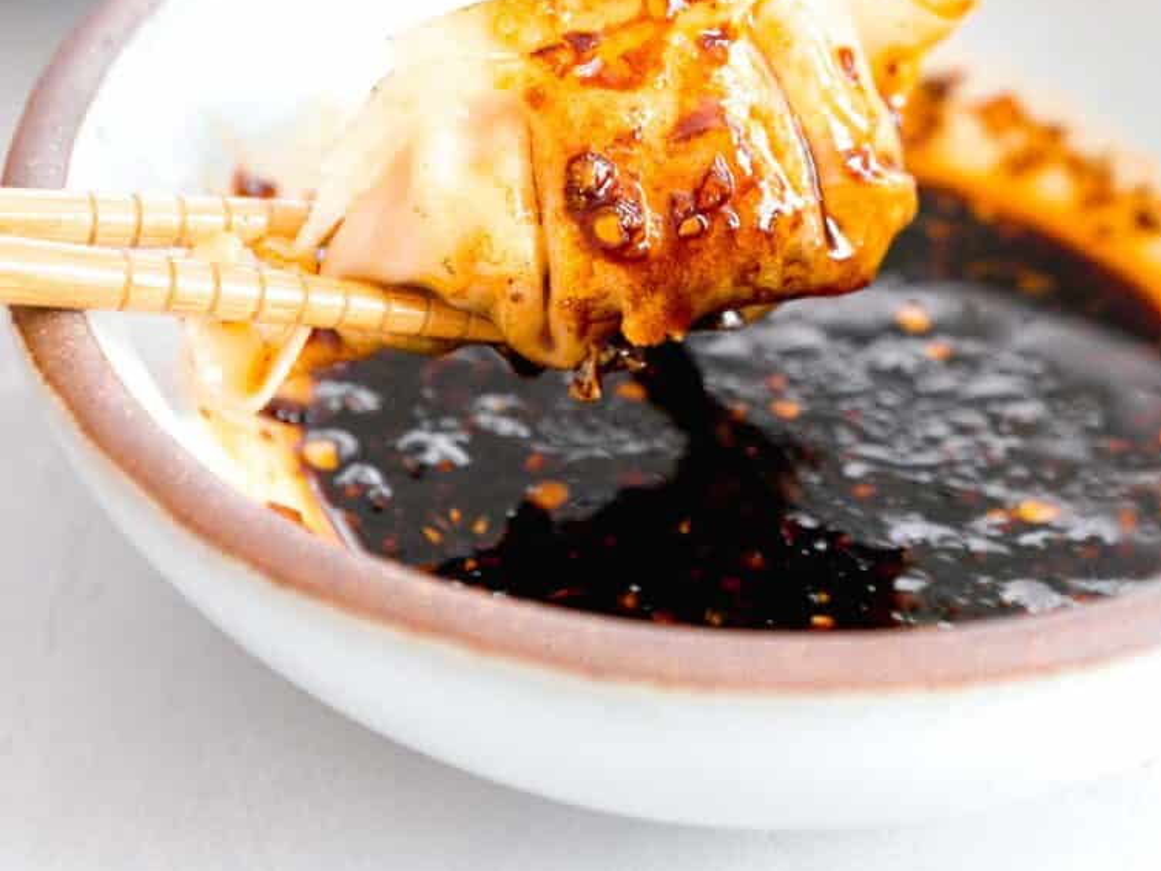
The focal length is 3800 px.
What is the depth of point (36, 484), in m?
0.38
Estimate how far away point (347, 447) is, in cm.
35.5
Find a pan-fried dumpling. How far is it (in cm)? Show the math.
Position in the image: (651, 134)
Opposite edges: (302, 245), (973, 2)
Apparent size = √((973 − 302)² + (245 − 2)²) = 714 px
Real size ≈ 6.5 cm
Depth = focal length × real size / apparent size = 3800 × 6.5 / 714 = 34.6 cm
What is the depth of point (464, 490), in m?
0.35
